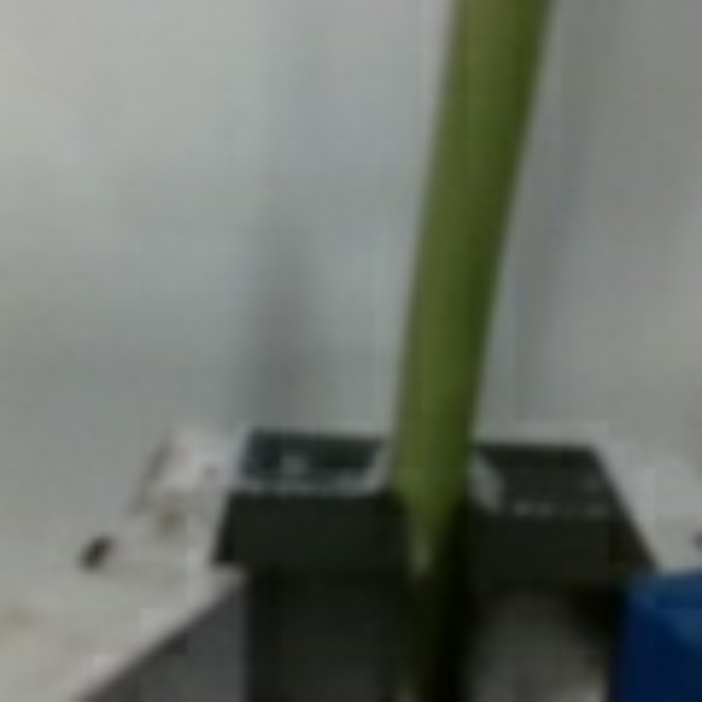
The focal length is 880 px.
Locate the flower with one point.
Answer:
[453,295]

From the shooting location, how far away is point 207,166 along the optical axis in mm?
87

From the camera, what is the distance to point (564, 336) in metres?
0.094

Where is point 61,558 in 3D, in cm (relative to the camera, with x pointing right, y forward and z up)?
(-3.3, 9.2, -1.8)

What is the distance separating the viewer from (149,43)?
8.5 cm

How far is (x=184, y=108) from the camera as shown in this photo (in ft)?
0.284

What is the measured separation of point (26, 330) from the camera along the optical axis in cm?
8.8

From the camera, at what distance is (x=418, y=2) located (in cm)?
8.6

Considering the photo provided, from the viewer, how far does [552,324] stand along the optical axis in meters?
0.094

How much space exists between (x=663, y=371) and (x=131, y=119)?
60mm

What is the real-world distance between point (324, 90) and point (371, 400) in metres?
0.031

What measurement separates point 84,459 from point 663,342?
0.061 m

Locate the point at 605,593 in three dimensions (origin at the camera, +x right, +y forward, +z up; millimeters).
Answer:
(14, 55, -13)

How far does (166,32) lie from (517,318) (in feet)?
0.146

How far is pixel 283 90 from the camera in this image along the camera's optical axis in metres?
0.087
